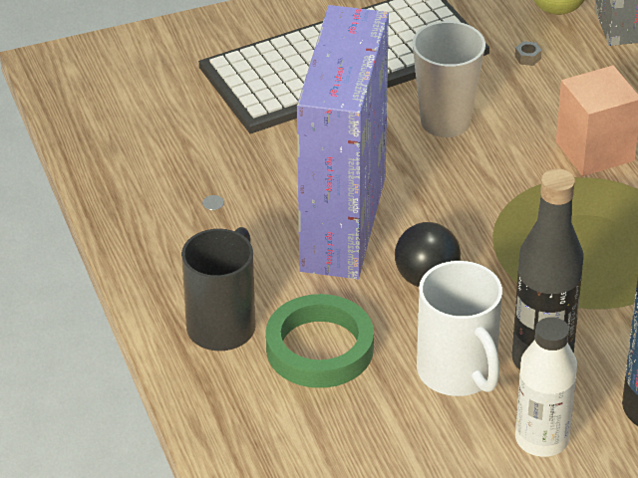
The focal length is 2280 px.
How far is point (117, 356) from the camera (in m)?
3.26
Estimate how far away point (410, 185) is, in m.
2.41
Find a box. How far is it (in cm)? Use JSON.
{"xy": [342, 140], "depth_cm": 218.4}
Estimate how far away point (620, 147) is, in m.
2.41
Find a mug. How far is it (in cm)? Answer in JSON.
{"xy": [459, 329], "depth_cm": 212.6}
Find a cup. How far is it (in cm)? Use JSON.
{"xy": [447, 76], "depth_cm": 239.7}
